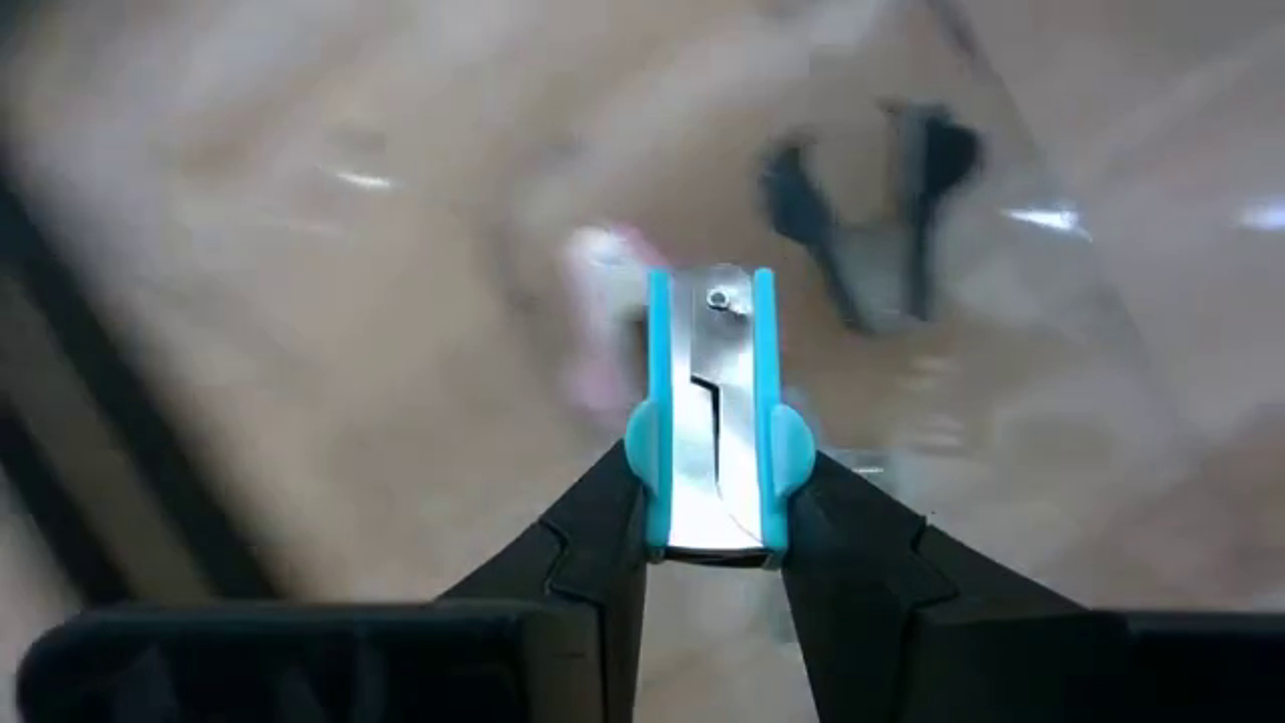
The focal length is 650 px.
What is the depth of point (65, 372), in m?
0.26
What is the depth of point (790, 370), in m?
0.20
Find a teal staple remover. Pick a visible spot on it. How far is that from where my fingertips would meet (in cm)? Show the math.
Where the fingertips would meet: pixel (707, 481), depth: about 11.0 cm
Teal staple remover: pixel (719, 448), depth: about 9.1 cm
Ahead = object depth - fingertip depth = 9.1 - 11.0 = -1.9 cm
Right of the fingertips: about 0.0 cm
Down from the fingertips: about -0.8 cm
Straight-line distance = sqrt(ahead^2 + right^2 + down^2) = sqrt((-1.9)^2 + 0.0^2 + (-0.8)^2) = 2.1 cm
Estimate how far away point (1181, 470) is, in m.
0.17
